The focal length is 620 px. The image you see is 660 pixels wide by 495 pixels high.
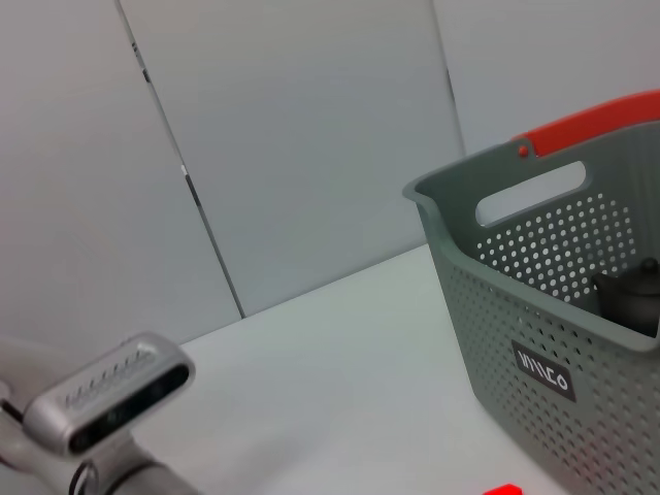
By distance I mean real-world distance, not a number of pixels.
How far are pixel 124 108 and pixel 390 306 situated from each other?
1.364 ft

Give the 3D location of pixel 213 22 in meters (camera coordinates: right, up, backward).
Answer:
(-0.153, 0.284, -0.786)

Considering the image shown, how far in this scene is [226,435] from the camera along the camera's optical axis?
628 mm

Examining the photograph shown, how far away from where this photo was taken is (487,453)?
488mm

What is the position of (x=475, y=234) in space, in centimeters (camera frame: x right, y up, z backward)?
(12.0, 1.3, -53.9)

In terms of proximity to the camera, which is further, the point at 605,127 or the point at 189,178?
the point at 189,178

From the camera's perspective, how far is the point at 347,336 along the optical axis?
742 mm

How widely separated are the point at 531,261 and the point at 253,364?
35.9cm

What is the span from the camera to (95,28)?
756 millimetres

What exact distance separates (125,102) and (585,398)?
65.4cm

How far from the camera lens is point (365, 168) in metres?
0.89

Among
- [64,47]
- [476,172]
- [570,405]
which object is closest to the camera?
[570,405]

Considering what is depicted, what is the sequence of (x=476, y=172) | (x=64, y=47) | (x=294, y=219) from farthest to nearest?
(x=294, y=219), (x=64, y=47), (x=476, y=172)

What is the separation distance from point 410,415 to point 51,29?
0.60m

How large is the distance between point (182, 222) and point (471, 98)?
43.7 cm

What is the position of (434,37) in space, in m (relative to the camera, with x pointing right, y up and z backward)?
(0.135, 0.292, -0.864)

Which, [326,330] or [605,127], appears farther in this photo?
[326,330]

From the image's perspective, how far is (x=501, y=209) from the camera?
0.94 meters

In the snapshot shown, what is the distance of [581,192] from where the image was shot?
562 mm

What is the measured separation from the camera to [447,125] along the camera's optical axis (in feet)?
2.97

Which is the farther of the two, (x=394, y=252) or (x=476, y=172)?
(x=394, y=252)

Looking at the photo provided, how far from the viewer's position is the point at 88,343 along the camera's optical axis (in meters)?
0.85

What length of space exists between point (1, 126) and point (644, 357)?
2.459 feet
